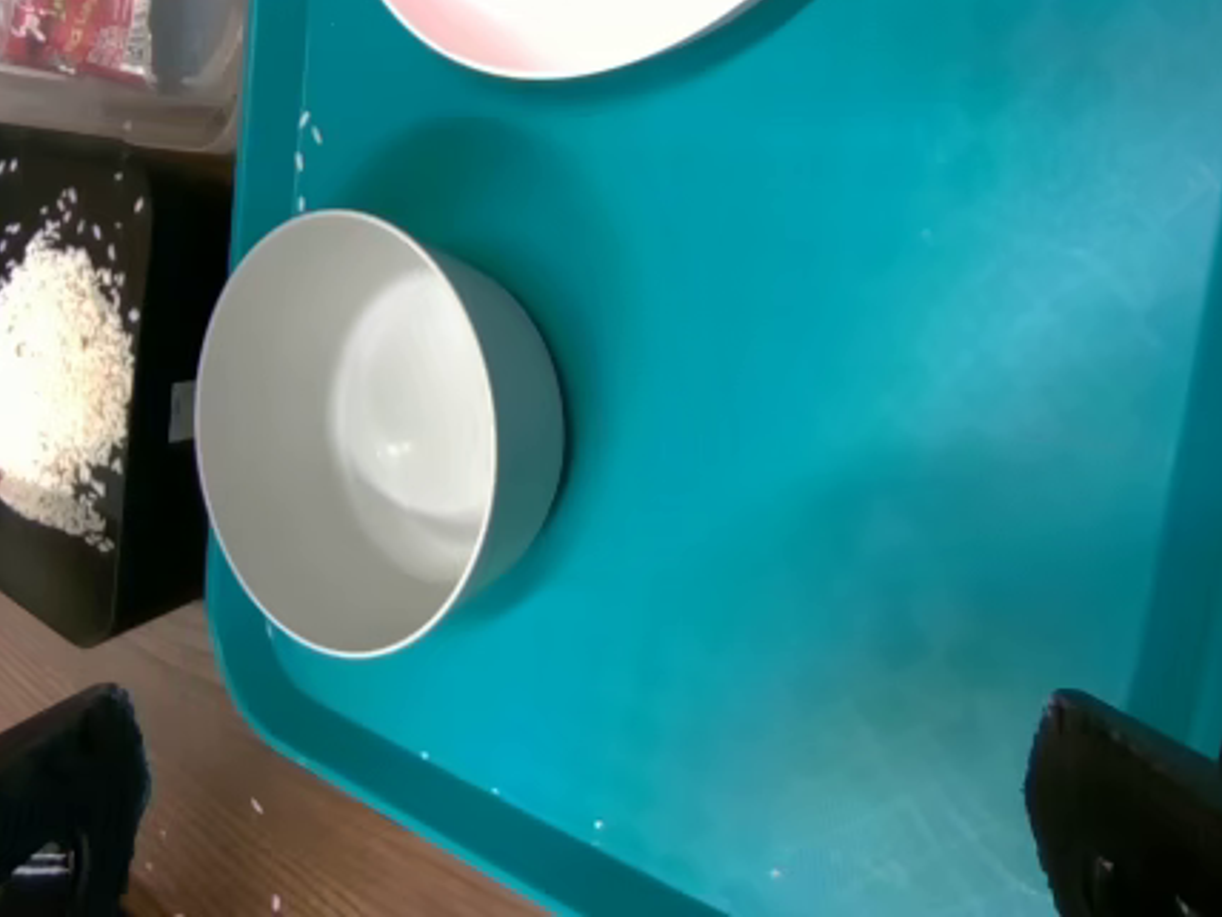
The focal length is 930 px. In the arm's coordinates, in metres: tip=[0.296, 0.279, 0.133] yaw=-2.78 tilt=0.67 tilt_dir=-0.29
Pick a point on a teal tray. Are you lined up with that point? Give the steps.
Teal tray: at (906, 244)
Going straight down, the gripper lands at: (911, 532)
Offset right in the picture ≈ -0.003 m
Offset up in the picture ≈ 0.066 m
Picture right, in the arm's axes = (cos(yaw), sin(yaw)) = (cos(-2.78), sin(-2.78)) = (-0.935, -0.354)
Picture up, in the arm's axes = (-sin(yaw), cos(yaw)) = (0.354, -0.935)
Move = offset right × picture right + offset up × picture up = -0.003 × (-0.935, -0.354) + 0.066 × (0.354, -0.935) = (0.026, -0.061) m
New position = tip + move = (0.296, 0.279) + (0.026, -0.061) = (0.322, 0.218) m
Distance to move = √(0.026² + (-0.061)²) = 0.066 m
Lined up (within 0.02 m)? 0.066 ≥ 0.02, so no
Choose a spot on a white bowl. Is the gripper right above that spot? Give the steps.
White bowl: at (378, 387)
Going straight down, the gripper lands at: (911, 532)
Offset right in the picture ≈ -0.167 m
Offset up in the picture ≈ 0.030 m
Picture right, in the arm's axes = (cos(yaw), sin(yaw)) = (cos(-2.78), sin(-2.78)) = (-0.935, -0.354)
Picture up, in the arm's axes = (-sin(yaw), cos(yaw)) = (0.354, -0.935)
Move = offset right × picture right + offset up × picture up = -0.167 × (-0.935, -0.354) + 0.030 × (0.354, -0.935) = (0.167, 0.031) m
New position = tip + move = (0.296, 0.279) + (0.167, 0.031) = (0.463, 0.310) m
Distance to move = √(0.167² + 0.031²) = 0.170 m
Lined up (within 0.02 m)? 0.170 ≥ 0.02, so no
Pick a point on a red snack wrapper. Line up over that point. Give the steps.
Red snack wrapper: at (72, 21)
Going straight down, the gripper lands at: (911, 532)
Offset right in the picture ≈ -0.314 m
Offset up in the picture ≈ 0.169 m
Picture right, in the arm's axes = (cos(yaw), sin(yaw)) = (cos(-2.78), sin(-2.78)) = (-0.935, -0.354)
Picture up, in the arm's axes = (-sin(yaw), cos(yaw)) = (0.354, -0.935)
Move = offset right × picture right + offset up × picture up = -0.314 × (-0.935, -0.354) + 0.169 × (0.354, -0.935) = (0.353, -0.047) m
New position = tip + move = (0.296, 0.279) + (0.353, -0.047) = (0.649, 0.232) m
Distance to move = √(0.353² + (-0.047)²) = 0.356 m
Already lined up (within 0.02 m)? 0.356 ≥ 0.02, so no
